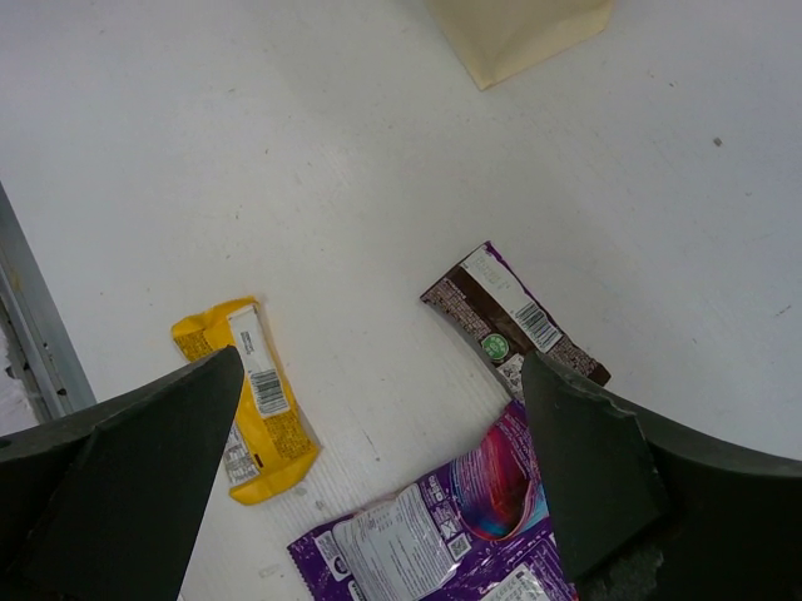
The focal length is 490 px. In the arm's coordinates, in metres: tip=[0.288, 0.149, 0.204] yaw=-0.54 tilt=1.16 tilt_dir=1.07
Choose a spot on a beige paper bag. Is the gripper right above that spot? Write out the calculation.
Beige paper bag: pixel (499, 38)
Spot straight below the gripper: (413, 407)
Error right in the picture ≈ 0.062 m
Error up in the picture ≈ 0.251 m
Picture right, in the arm's axes = (cos(yaw), sin(yaw)) = (cos(-0.54), sin(-0.54)) = (0.858, -0.514)
Picture up, in the arm's axes = (-sin(yaw), cos(yaw)) = (0.514, 0.858)
Move = error right × picture right + error up × picture up = 0.062 × (0.858, -0.514) + 0.251 × (0.514, 0.858) = (0.182, 0.183) m
Goal = tip + move = (0.288, 0.149) + (0.182, 0.183) = (0.470, 0.332) m
Distance to move = √(0.182² + 0.183²) = 0.258 m
Lined up (within 0.02 m)? 0.258 ≥ 0.02, so no
